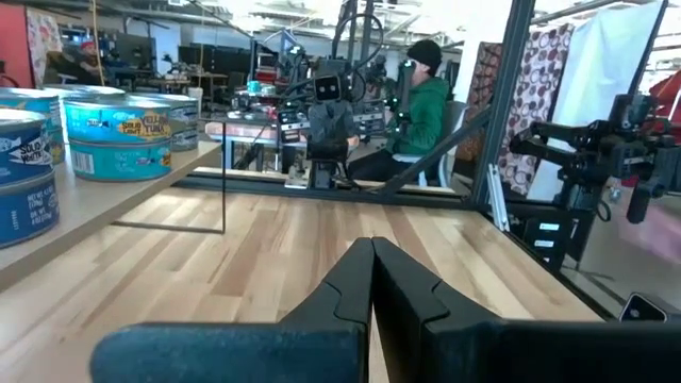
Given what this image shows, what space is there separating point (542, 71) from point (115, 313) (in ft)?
10.730

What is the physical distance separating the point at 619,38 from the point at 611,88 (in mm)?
319

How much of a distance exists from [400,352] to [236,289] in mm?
380

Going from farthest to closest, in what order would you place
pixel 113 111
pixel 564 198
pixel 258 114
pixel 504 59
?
pixel 258 114
pixel 564 198
pixel 504 59
pixel 113 111

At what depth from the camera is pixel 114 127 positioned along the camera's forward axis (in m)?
0.296

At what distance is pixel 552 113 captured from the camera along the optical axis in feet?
8.616

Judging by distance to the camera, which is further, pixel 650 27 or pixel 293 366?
pixel 650 27

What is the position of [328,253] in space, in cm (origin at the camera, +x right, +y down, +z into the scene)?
(-2.2, 9.1, 52.9)

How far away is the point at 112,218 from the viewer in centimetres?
25.9

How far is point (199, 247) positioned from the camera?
50.9cm

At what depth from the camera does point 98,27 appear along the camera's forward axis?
388.4 centimetres

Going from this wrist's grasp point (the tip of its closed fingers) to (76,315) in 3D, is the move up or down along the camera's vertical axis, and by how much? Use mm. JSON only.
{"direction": "down", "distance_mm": 105}

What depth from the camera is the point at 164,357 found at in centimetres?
3.6

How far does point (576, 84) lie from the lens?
2.452 meters

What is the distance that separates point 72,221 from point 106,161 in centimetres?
9.2

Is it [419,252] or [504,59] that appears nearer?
[419,252]

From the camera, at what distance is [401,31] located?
3.846 meters

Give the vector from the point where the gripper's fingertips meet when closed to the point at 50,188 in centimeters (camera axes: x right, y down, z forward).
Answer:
(-19.0, -2.3, 10.0)

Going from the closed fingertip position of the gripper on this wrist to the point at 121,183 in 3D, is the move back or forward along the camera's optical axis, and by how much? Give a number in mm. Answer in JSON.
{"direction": "forward", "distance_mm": 200}

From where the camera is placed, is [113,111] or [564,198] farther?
[564,198]

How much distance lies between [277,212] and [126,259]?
0.271 meters

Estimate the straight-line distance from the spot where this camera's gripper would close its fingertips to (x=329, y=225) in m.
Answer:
0.527

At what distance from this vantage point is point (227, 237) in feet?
1.797

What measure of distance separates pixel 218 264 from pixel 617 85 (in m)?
2.790

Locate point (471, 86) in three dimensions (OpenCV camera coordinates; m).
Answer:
(1.399, -1.169, 3.721)

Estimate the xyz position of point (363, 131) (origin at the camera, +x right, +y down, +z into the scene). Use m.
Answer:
(0.036, -0.110, 0.600)

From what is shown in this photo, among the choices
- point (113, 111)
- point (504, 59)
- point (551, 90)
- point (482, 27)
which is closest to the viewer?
point (113, 111)
